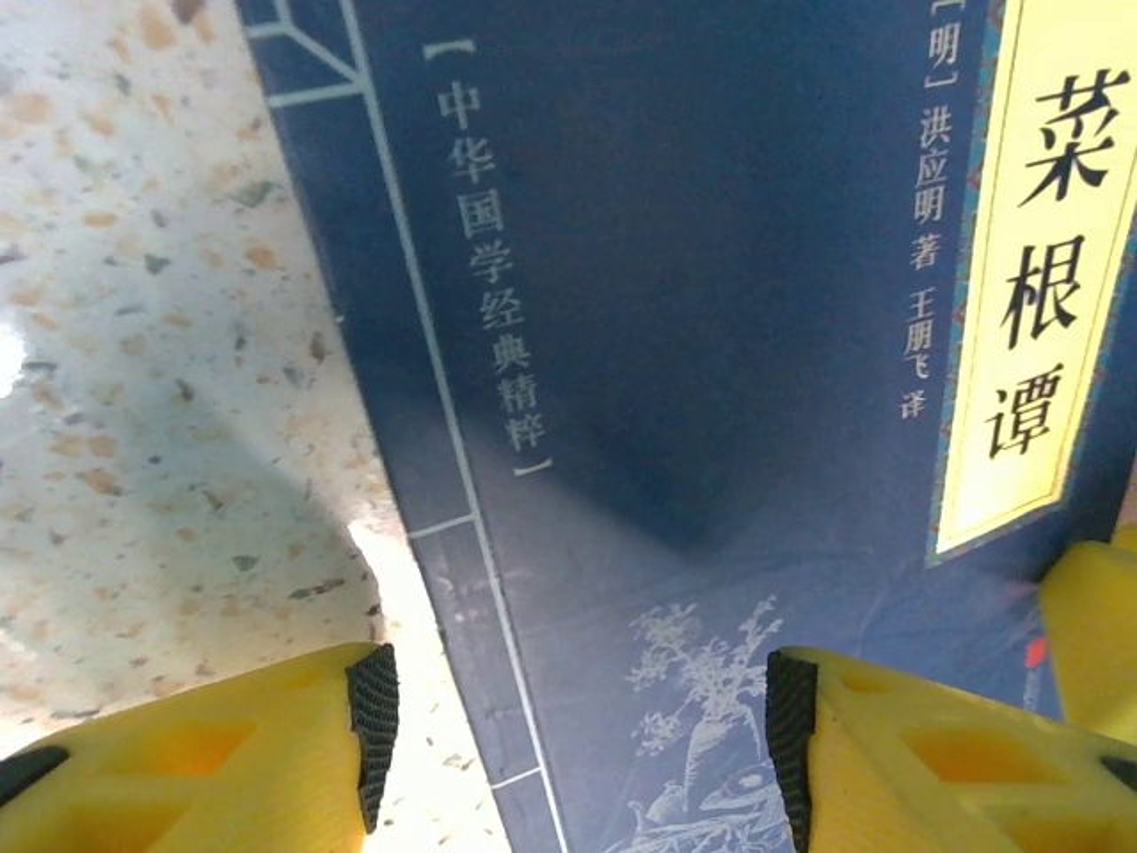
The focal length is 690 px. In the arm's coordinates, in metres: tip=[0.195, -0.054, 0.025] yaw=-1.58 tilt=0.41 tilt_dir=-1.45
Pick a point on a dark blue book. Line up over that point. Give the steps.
Dark blue book: pixel (711, 356)
Where the gripper would land: (555, 640)
Gap right in the image ≈ 0.022 m
Gap up in the image ≈ 0.041 m
Image right, in the arm's axes = (cos(yaw), sin(yaw)) = (cos(-1.58), sin(-1.58)) = (-0.009, -1.000)
Image up, in the arm's axes = (-sin(yaw), cos(yaw)) = (1.000, -0.009)
Move = gap right × image right + gap up × image up = 0.022 × (-0.009, -1.000) + 0.041 × (1.000, -0.009) = (0.041, -0.022) m
Target = tip + move = (0.195, -0.054) + (0.041, -0.022) = (0.236, -0.076) m
Length of the move = √(0.041² + (-0.022)²) = 0.047 m
Already lined up (within 0.02 m)? 0.047 ≥ 0.02, so no
